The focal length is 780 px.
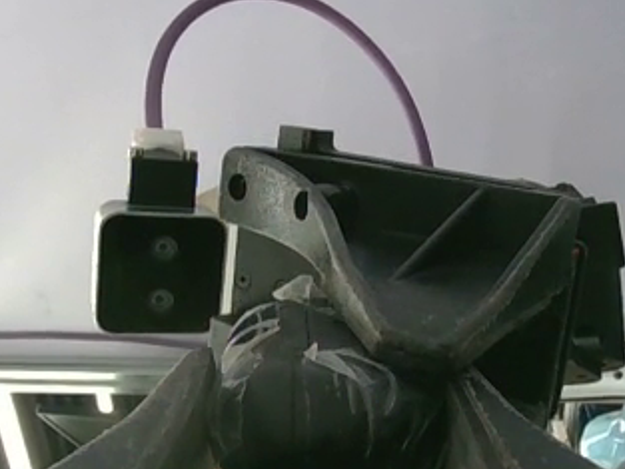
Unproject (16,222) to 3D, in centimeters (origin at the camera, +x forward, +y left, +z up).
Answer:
(83.5, 31.1, 1.2)

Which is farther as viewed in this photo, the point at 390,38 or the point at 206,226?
the point at 390,38

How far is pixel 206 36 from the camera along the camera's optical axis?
72.4 cm

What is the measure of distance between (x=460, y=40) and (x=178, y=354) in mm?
446

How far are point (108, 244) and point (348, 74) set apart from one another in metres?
0.499

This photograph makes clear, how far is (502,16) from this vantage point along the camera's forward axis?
686mm

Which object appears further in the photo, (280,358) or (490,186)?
(490,186)

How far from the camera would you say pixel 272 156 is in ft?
0.740

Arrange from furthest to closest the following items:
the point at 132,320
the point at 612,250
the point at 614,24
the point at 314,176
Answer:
1. the point at 614,24
2. the point at 612,250
3. the point at 132,320
4. the point at 314,176

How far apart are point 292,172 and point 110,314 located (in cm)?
9.4

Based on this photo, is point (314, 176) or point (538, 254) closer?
point (538, 254)

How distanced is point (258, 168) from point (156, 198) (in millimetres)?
65

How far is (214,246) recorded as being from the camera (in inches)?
10.69

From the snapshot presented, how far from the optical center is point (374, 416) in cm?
12.1

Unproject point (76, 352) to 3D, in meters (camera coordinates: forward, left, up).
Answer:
(0.887, 0.265, -0.133)

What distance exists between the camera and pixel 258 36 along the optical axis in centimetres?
71.8

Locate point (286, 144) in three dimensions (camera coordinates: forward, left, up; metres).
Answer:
(0.236, 0.008, 0.027)

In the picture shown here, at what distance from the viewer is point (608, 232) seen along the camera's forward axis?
359mm

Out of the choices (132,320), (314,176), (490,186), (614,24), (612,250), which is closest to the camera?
(490,186)

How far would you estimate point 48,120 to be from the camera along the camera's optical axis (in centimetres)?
77.9

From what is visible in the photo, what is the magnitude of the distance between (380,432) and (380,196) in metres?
0.096

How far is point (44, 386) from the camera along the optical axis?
0.888 metres
